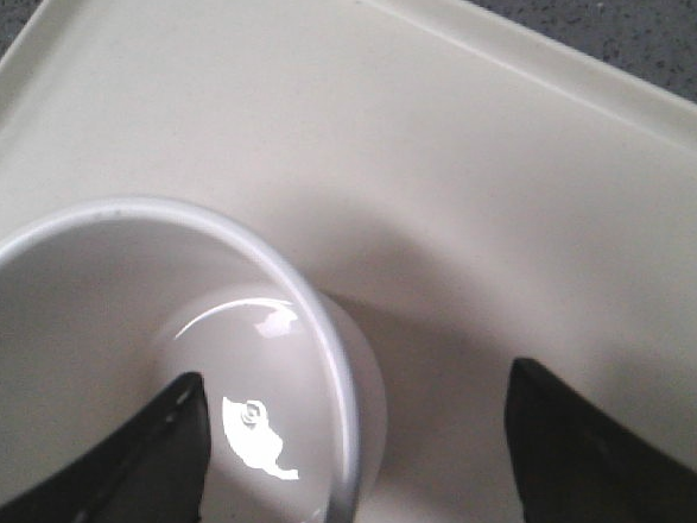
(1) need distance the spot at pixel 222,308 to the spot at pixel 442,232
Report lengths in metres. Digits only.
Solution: 0.078
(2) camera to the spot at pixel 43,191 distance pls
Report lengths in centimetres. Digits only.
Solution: 21.9
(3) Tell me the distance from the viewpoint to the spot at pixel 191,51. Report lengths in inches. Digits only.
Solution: 8.6
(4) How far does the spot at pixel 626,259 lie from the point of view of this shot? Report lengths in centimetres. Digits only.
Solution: 18.1
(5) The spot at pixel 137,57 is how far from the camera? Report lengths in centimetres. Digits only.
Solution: 22.3
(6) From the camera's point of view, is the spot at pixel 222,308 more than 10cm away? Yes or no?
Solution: yes
